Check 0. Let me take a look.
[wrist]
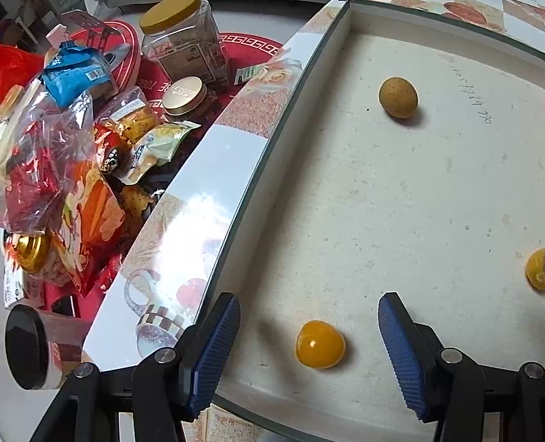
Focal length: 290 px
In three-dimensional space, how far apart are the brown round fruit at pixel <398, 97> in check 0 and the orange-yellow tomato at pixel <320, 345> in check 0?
roughly 5.6 in
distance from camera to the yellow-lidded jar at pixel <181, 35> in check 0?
Looks like 14.7 in.
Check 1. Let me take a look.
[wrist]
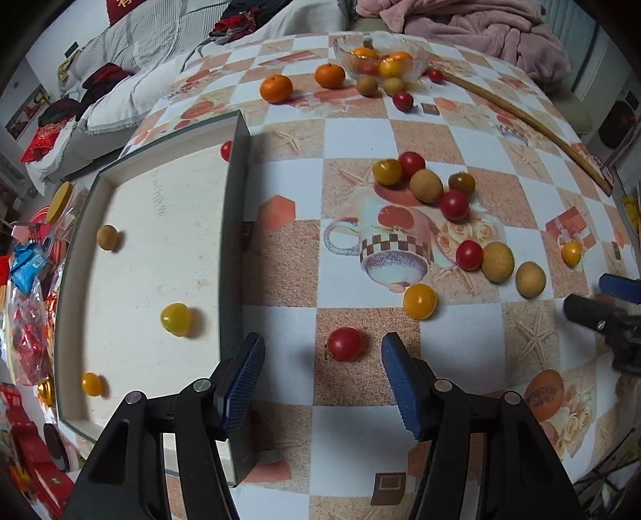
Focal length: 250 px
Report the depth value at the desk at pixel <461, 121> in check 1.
Looks like 8.2 in.
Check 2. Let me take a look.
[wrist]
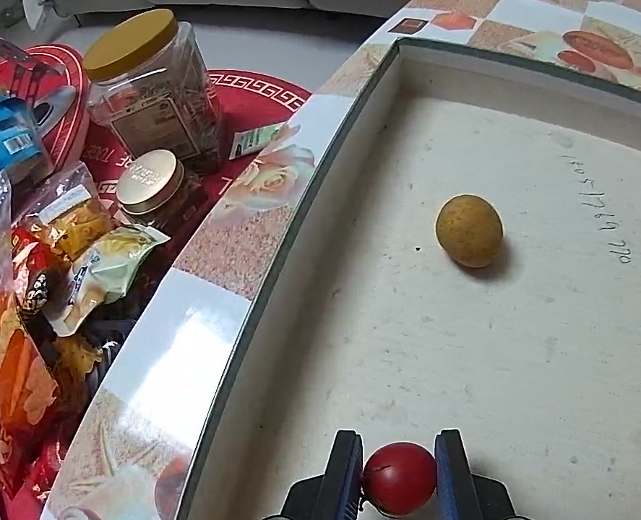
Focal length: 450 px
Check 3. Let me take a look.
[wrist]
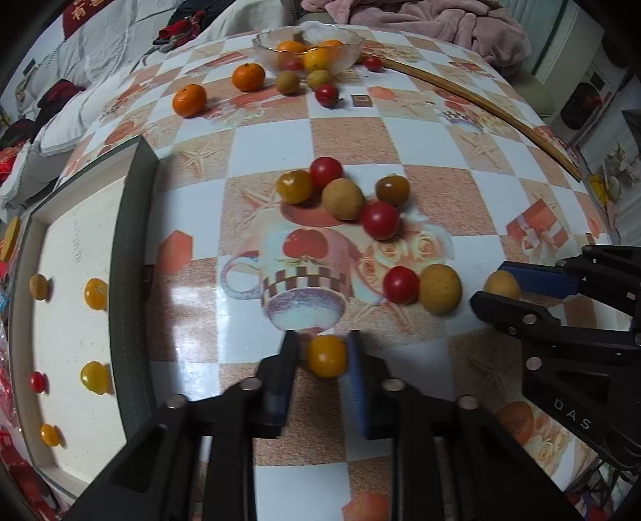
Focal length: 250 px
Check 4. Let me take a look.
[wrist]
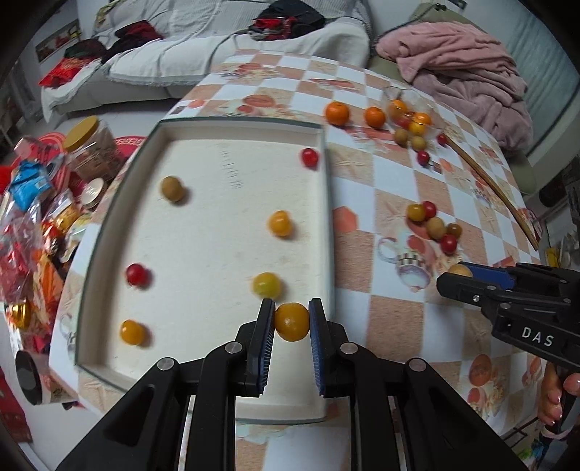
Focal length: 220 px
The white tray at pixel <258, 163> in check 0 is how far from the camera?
Its depth is about 5.5 in.
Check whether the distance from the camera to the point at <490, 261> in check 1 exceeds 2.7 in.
yes
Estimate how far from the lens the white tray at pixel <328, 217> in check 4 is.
It's 7.2 in away.
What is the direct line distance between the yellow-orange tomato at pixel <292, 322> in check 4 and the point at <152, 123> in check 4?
Somewhere around 58.9 in.
